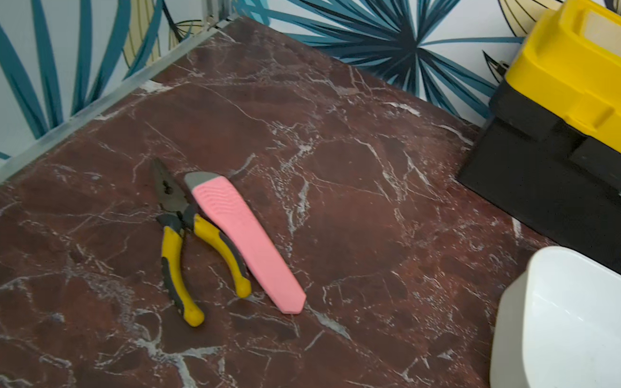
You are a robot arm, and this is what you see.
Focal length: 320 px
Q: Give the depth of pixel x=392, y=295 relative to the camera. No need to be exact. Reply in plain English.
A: The distance between the lens and pixel x=392, y=295 is 285 mm.
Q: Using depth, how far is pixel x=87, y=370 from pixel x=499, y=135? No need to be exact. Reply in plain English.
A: Measured point to point, pixel x=87, y=370 and pixel x=499, y=135 are 397 mm apart.
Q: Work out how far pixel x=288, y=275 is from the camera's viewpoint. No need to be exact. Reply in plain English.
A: Measured from the camera, pixel x=288, y=275 is 274 mm away.
